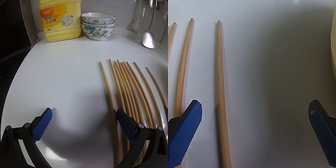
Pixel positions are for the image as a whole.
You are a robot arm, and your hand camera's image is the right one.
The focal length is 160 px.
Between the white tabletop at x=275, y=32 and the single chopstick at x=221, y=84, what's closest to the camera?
the single chopstick
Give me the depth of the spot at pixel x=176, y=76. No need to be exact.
16cm
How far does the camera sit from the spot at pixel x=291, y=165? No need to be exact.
11cm
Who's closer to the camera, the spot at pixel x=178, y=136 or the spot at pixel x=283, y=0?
the spot at pixel x=178, y=136
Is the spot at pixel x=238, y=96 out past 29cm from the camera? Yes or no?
no
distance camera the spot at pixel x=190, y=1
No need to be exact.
25cm
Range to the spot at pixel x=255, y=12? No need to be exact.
22cm
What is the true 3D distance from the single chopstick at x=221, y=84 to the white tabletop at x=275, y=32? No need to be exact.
10cm
